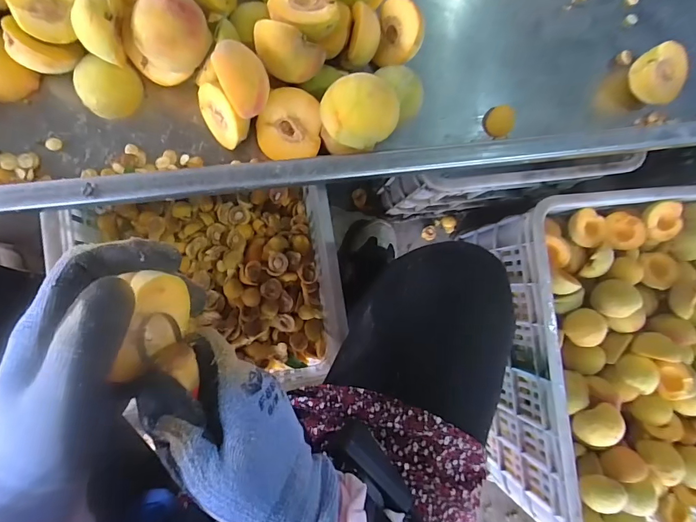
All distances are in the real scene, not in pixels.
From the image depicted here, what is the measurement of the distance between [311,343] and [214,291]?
17.5 centimetres

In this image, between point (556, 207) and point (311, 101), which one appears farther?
point (556, 207)

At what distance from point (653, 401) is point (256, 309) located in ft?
2.17

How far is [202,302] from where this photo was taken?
0.59 meters

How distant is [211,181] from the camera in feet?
1.06

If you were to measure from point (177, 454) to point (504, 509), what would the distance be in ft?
2.94

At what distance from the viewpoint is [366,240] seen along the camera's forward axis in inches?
30.65

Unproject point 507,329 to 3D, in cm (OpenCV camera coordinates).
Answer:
(14.4, 6.3, 37.0)

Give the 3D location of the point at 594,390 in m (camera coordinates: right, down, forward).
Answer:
(0.379, 0.201, 0.633)

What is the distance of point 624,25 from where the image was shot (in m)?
0.45

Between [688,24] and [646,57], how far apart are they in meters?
0.10

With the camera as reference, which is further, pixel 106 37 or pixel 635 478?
pixel 635 478

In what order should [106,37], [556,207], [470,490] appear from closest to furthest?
1. [106,37]
2. [470,490]
3. [556,207]

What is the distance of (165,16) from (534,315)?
23.97 inches

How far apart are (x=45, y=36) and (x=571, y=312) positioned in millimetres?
735

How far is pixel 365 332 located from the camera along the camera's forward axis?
0.38m

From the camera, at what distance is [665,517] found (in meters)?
0.66

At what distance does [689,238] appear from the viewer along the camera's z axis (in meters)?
0.65

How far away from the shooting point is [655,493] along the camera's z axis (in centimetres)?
63.1

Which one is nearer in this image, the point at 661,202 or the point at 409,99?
the point at 409,99

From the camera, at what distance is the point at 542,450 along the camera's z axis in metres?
0.65

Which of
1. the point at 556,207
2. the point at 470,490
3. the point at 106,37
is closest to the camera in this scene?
the point at 106,37

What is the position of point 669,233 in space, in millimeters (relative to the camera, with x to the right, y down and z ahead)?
(490, -42, 635)
